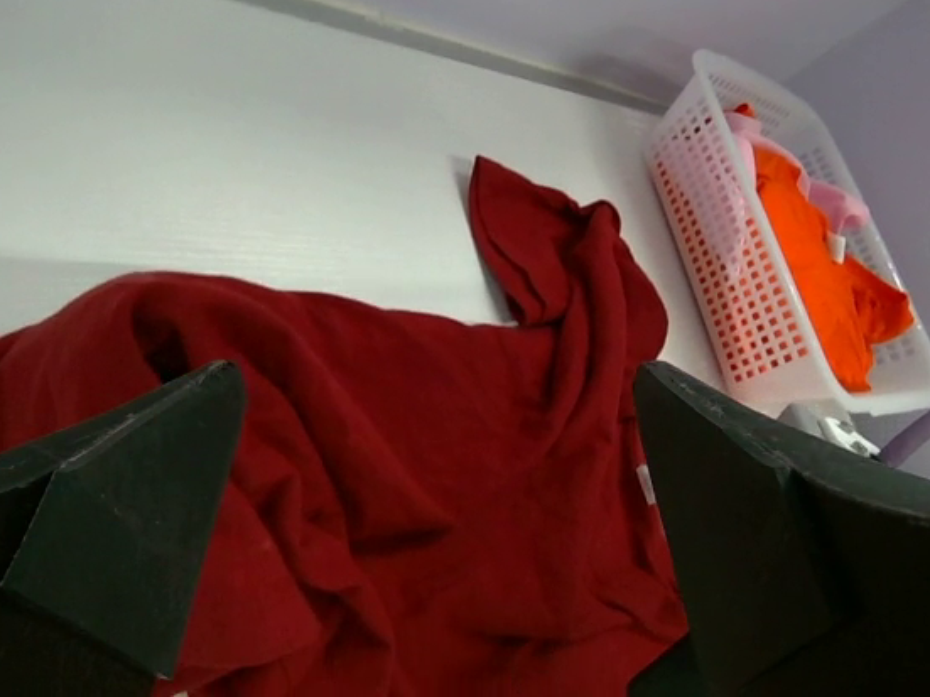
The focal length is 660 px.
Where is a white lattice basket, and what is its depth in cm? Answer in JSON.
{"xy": [770, 355], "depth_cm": 53.4}
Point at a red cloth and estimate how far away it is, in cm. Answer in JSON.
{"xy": [436, 524], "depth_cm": 33.3}
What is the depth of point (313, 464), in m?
0.27
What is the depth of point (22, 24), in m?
0.33
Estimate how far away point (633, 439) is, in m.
0.46
